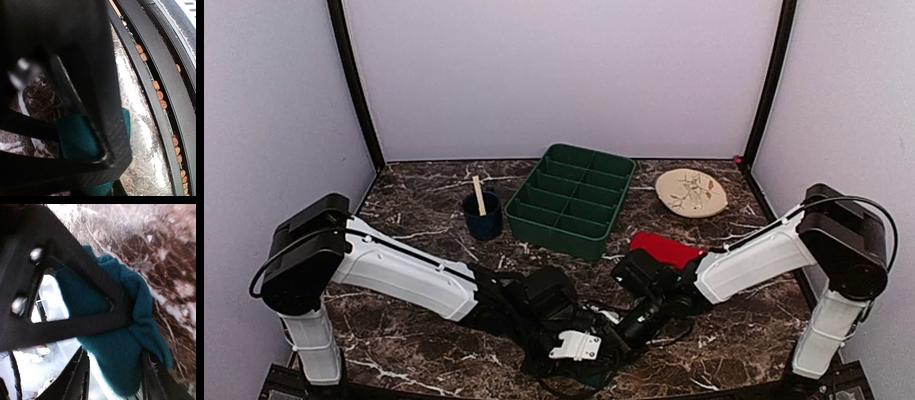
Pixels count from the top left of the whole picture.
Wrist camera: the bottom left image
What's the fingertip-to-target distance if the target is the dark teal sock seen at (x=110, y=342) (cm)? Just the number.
1.1
